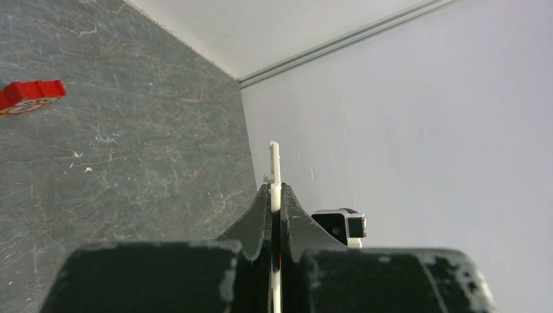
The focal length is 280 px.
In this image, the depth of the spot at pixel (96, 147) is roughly 41.8 centimeters.
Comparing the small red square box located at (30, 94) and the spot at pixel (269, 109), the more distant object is the spot at pixel (269, 109).
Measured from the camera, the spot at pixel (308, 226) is 9.1 centimeters away.
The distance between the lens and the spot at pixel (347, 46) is 84.6 centimeters.
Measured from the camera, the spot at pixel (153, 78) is 56.8 centimeters away.
